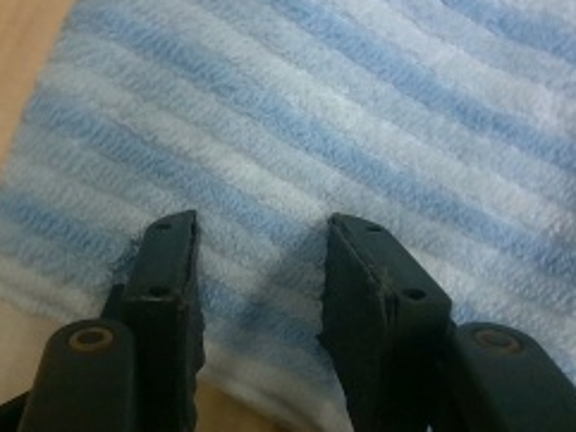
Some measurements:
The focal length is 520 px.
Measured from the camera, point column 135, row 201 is 10 centimeters away.
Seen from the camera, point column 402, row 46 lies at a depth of 13 centimeters.
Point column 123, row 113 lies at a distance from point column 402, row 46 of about 7 centimeters.
